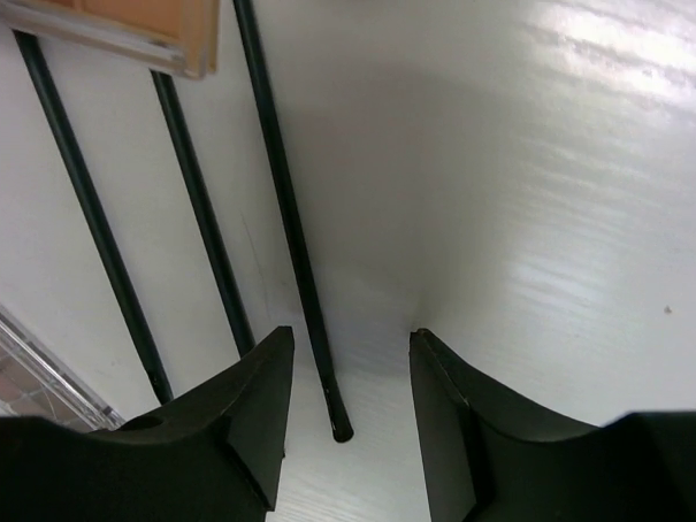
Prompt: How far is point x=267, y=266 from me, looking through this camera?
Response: 15.2 cm

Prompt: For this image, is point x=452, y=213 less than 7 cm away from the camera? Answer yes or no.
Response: no

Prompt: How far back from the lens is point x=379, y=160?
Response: 12.6 cm

